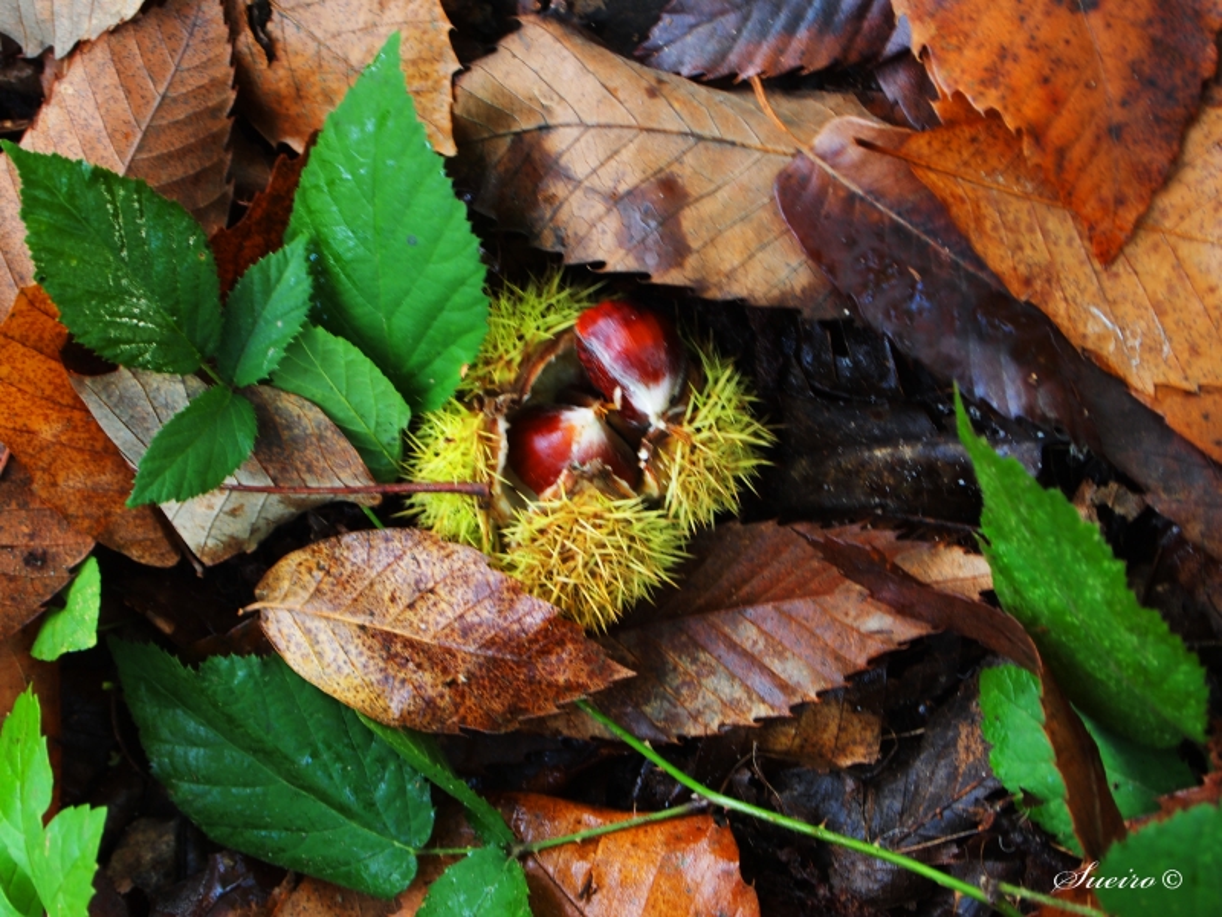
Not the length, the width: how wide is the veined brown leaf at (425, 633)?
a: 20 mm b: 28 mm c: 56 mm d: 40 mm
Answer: d
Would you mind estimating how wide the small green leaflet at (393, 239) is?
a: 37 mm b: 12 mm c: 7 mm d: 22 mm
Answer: a
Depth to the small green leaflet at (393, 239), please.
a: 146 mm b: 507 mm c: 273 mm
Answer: c
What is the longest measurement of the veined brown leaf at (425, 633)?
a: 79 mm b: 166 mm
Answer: a
